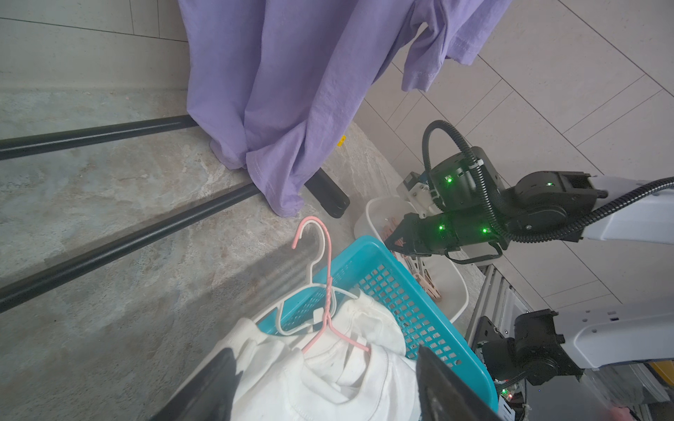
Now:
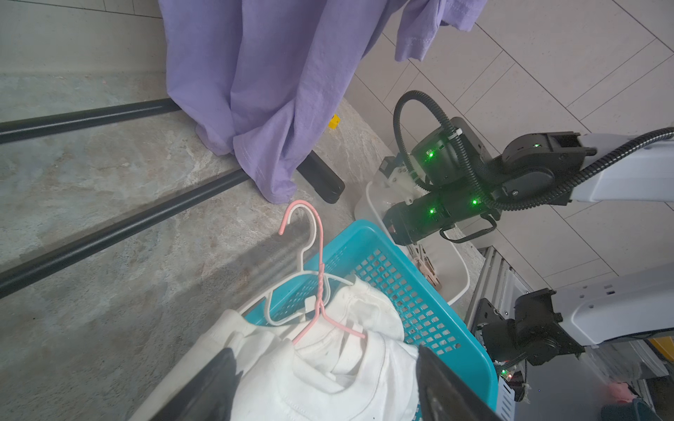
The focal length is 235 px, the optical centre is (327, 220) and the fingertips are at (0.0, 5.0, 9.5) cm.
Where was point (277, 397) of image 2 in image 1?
[287, 404]
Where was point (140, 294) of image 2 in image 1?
[154, 300]
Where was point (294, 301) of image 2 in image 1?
[302, 312]
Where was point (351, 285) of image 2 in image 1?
[356, 298]
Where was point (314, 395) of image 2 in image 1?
[321, 404]
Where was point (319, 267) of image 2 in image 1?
[327, 280]
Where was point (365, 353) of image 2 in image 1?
[369, 366]
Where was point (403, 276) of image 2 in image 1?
[406, 292]
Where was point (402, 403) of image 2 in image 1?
[404, 417]
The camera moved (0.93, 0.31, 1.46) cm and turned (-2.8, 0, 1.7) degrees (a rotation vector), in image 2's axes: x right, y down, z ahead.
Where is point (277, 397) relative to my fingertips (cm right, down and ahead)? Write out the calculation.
In image 1: (287, 404)
Lens distortion: small
With the camera's turn undone = (287, 404) rotated by (2.8, 0, -1.7) degrees = (294, 387)
Disparity in x = 294 - 277 = 17 px
Pixels from centre = 294 - 327 = -33 px
Depth = (focal length × move right - pixels from centre × move ahead) / disparity = (235 × 0.93 - (-33) × 1.46) / 17 = (218.55 - (-48.18)) / 17 = 266.73 / 17 = 15.7 cm
Right of the camera ≈ -3.3 cm
Down from the camera ≈ 11.0 cm
From the fingertips = (right, down, depth) - fingertips = (-3.3, 11.0, 15.7) - (0.0, 5.0, 9.5) = (-3.3, 6.0, 6.2) cm
Between the fingers? no
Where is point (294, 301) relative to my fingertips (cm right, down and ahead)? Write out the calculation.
In image 1: (302, 312)
Lens distortion: small, but non-square pixels can throw off triangulation
Depth by eye ≈ 25.4 cm
Right of the camera ≈ -3.5 cm
Down from the camera ≈ 8.1 cm
From the fingertips = (right, down, depth) - fingertips = (-3.5, 8.1, 25.4) - (0.0, 5.0, 9.5) = (-3.5, 3.1, 15.9) cm
Between the fingers? no
